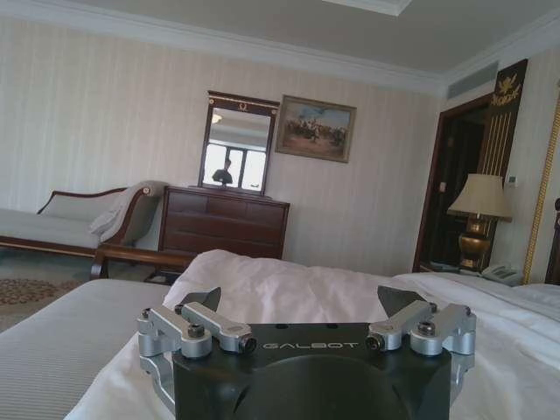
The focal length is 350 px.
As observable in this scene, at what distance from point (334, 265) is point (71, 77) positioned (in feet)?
11.030

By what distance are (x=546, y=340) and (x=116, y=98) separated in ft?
12.583

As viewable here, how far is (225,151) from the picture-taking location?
11.881 ft

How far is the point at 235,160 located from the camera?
3.644 meters

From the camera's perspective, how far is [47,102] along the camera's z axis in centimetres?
343.6

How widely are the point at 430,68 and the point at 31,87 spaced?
4.109 metres

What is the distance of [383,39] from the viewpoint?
10.481 feet

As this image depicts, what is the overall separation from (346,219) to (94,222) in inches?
98.68

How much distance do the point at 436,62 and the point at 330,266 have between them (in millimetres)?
2400

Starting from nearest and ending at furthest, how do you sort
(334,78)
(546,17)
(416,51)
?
(546,17)
(416,51)
(334,78)

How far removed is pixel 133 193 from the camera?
2879mm

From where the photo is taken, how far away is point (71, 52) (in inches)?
134.74

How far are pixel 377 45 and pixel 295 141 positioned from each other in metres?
1.219

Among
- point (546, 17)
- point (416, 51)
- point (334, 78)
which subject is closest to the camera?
point (546, 17)

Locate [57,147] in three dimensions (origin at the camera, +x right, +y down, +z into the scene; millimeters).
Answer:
(-2277, -685, 3479)

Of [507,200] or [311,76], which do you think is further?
[311,76]

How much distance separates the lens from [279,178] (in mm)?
3740

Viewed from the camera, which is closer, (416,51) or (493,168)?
(493,168)

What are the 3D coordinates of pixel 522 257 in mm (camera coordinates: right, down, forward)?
(1707, 303, 2424)

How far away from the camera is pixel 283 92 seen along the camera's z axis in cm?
366.9

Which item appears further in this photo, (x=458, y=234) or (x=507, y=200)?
(x=458, y=234)

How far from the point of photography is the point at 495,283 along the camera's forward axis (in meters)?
1.647

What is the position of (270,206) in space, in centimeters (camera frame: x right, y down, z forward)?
(-10.1, -8.2, 324.8)
